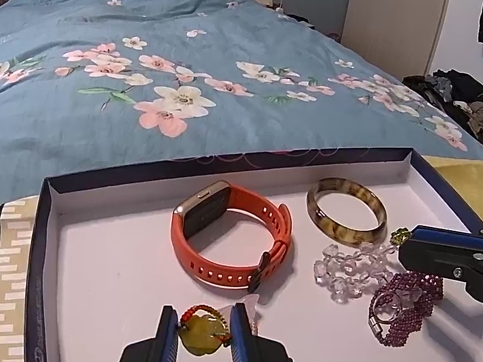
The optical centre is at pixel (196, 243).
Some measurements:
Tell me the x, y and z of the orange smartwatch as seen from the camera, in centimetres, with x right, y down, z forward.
[0.4, -1.4, 19.5]
